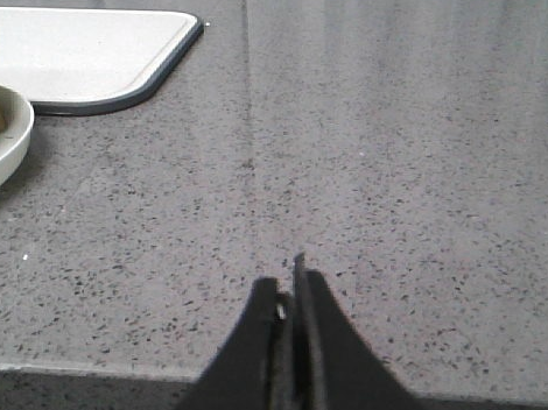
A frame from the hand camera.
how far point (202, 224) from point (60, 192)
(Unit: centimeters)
8.1 cm.
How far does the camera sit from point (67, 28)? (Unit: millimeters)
524 mm.
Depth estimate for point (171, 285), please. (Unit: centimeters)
23.6 cm.
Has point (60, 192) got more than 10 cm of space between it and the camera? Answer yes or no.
Yes.
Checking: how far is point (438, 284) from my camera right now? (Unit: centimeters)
23.5 cm.
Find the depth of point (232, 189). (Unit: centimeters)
29.8 cm.
